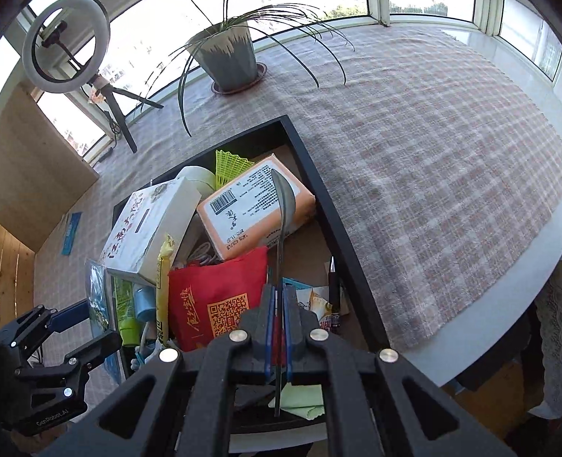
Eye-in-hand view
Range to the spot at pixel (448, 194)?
23.7cm
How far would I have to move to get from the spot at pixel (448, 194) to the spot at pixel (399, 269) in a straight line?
12.9cm
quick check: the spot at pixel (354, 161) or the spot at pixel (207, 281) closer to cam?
the spot at pixel (207, 281)
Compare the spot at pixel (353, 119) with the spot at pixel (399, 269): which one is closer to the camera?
the spot at pixel (399, 269)
